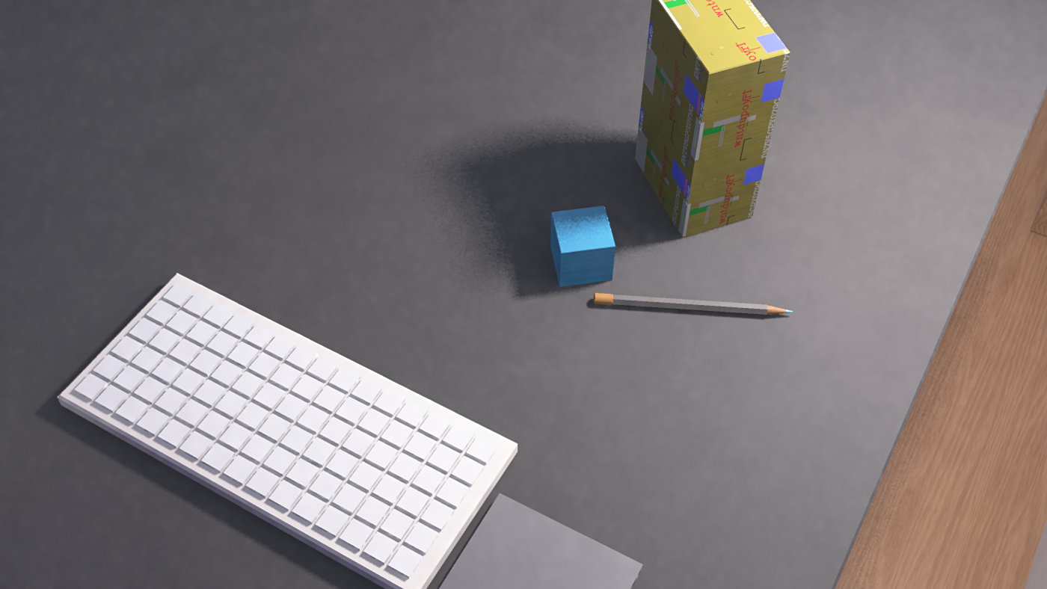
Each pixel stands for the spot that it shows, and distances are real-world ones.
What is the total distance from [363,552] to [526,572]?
105 mm

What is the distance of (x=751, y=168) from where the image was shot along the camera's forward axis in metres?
0.91

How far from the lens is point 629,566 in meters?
0.77

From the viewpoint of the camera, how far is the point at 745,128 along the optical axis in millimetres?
873

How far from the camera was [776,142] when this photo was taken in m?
1.02

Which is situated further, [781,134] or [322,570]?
[781,134]

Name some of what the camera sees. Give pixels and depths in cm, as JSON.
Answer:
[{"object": "keyboard", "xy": [293, 433], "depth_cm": 82.2}, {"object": "box", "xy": [708, 108], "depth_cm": 84.1}]

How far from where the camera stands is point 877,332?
895 millimetres

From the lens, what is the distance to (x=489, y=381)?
34.18 inches

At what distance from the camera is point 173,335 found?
0.87 meters

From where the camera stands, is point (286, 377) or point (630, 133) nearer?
point (286, 377)

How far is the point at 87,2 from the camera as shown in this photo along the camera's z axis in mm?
1129

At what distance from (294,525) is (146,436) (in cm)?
12.8

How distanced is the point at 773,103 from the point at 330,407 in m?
0.38

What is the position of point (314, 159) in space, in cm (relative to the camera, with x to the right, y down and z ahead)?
(-17.5, -11.3, 100.4)

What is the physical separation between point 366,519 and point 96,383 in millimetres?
226

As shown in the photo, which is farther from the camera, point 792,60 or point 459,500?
point 792,60

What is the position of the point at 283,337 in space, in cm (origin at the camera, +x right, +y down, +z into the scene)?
(-17.5, 3.1, 87.1)
